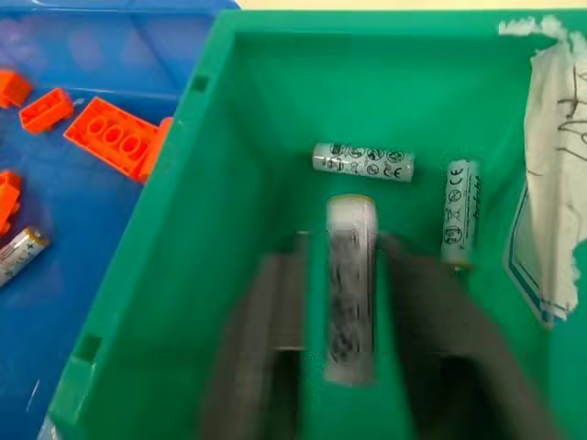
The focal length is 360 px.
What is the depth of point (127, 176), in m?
0.22
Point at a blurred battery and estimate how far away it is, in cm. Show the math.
Position in the image: (350, 285)
Opposite edges: (330, 289), (372, 290)
Apparent size = sqrt((372 - 330)^2 + (290 - 289)^2) = 42 px
Real size: about 1.1 cm
Distance from the camera = focal length * real size / apparent size = 360 * 1.1 / 42 = 9.4 cm
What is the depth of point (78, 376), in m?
0.09
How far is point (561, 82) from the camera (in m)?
0.10
